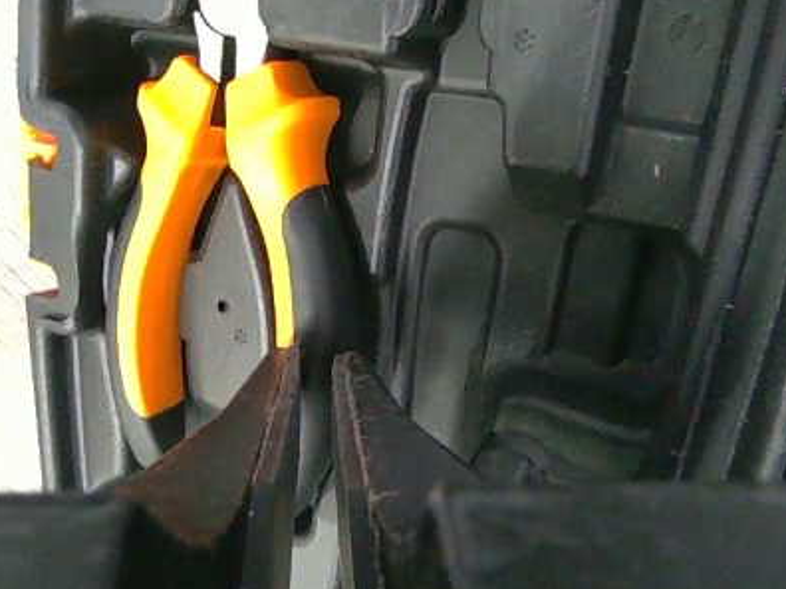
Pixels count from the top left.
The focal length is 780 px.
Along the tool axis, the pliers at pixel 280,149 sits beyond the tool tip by 2.9 centimetres.
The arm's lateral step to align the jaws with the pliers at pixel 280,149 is 0.6 centimetres left.
